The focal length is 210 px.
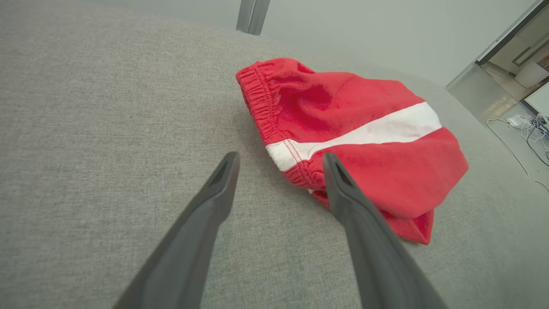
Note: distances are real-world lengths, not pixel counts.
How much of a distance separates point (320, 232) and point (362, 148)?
73 mm

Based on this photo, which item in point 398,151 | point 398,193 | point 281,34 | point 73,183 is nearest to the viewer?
point 73,183

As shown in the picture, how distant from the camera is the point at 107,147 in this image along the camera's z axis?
5.66 inches

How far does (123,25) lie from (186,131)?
183mm

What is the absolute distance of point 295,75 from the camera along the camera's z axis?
0.504 ft

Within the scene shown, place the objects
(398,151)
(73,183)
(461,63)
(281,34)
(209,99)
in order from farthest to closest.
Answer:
(461,63) → (281,34) → (209,99) → (398,151) → (73,183)

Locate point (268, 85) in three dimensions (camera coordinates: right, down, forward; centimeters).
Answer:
(-0.5, -4.4, 15.1)

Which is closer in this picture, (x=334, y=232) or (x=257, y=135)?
(x=334, y=232)

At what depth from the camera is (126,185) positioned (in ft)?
0.44

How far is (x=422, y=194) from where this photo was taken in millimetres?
159

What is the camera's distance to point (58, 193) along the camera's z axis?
0.389 feet

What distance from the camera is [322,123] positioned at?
183mm

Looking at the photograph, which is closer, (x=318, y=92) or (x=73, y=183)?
(x=73, y=183)

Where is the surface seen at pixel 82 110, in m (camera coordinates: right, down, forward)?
(-0.147, -0.027, 0.154)

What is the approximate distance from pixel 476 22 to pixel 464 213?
0.92 meters

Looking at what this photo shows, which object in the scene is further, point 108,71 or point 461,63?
point 461,63

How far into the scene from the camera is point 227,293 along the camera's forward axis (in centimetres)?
12.2

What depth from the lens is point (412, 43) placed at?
2.550ft

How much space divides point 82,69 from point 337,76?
0.752 ft

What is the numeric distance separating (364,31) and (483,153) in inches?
20.72

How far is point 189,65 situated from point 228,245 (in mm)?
188

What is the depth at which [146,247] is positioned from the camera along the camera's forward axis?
11.9cm

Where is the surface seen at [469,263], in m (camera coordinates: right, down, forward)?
(0.198, 0.120, 0.204)
